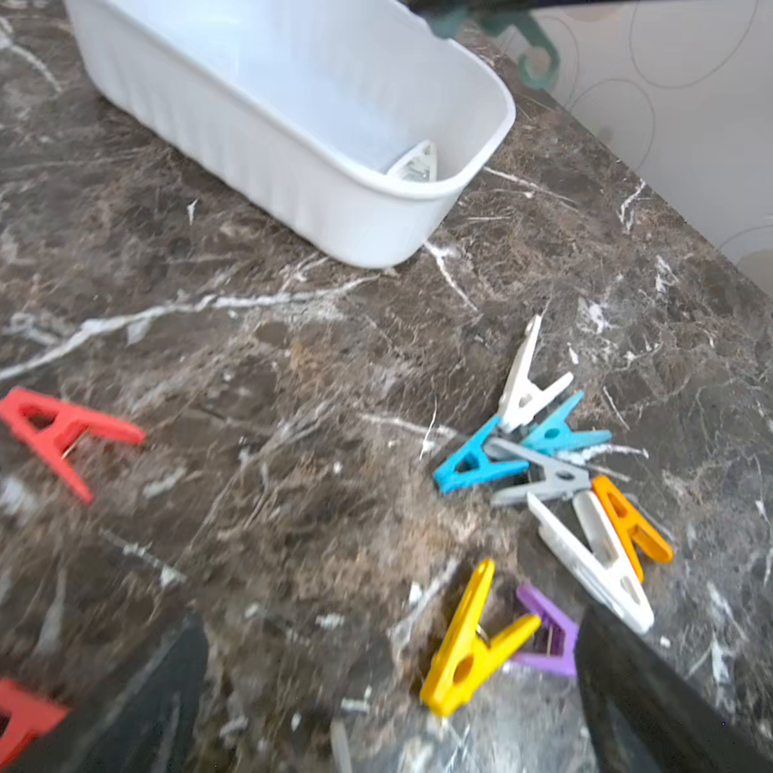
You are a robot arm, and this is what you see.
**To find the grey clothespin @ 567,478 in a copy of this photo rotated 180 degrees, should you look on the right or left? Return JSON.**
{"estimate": "left"}

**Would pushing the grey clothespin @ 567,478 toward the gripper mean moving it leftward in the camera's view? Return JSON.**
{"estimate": "yes"}

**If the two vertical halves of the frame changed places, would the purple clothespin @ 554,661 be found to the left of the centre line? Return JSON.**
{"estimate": "yes"}

